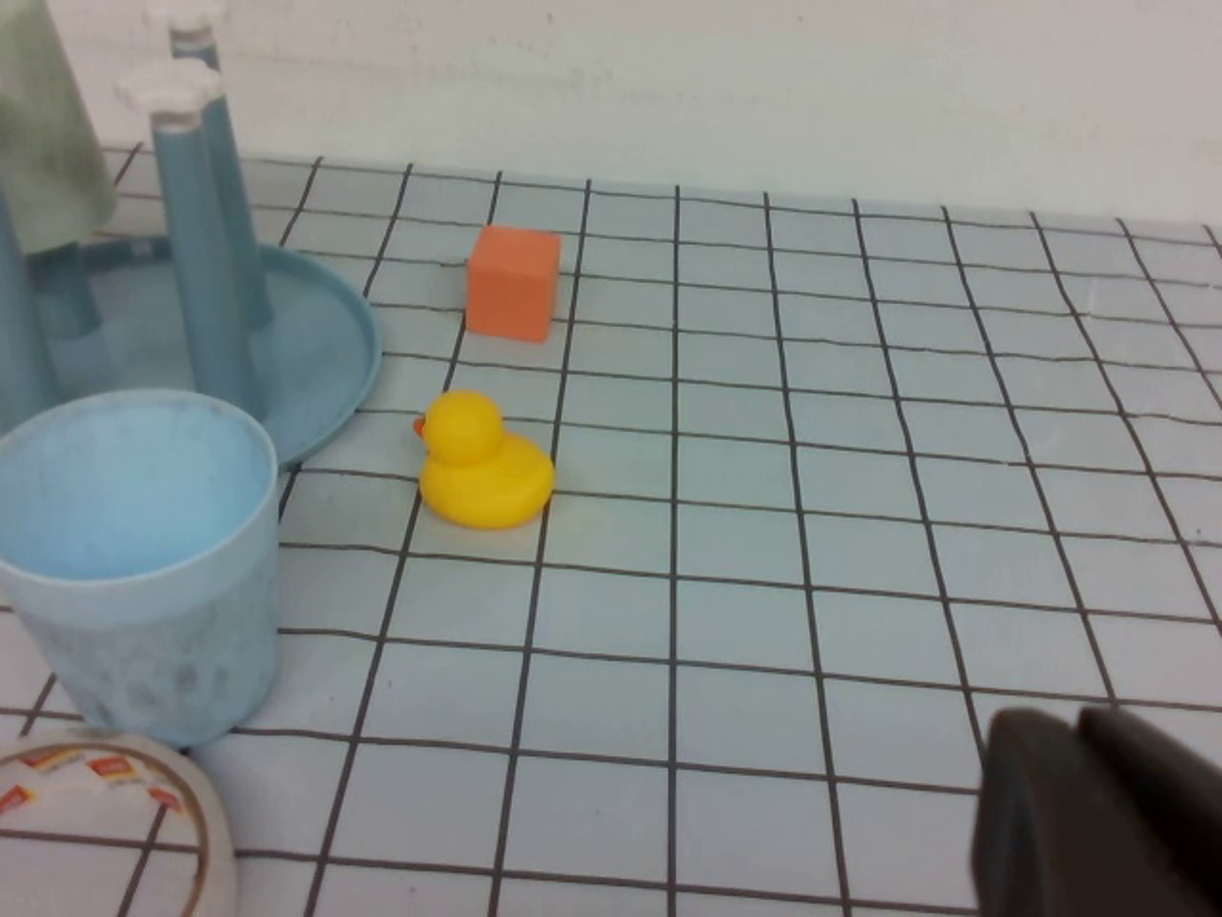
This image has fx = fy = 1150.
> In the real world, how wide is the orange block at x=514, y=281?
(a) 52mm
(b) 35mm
(b) 35mm
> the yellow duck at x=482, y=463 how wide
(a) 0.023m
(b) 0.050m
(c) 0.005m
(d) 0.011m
(b) 0.050m
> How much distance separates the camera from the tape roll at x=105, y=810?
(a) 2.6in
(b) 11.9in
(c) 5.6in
(b) 11.9in
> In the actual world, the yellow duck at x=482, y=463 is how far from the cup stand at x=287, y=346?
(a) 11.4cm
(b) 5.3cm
(a) 11.4cm
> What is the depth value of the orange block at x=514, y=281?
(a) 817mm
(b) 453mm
(b) 453mm
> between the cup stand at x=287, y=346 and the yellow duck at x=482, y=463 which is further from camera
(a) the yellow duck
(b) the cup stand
(b) the cup stand
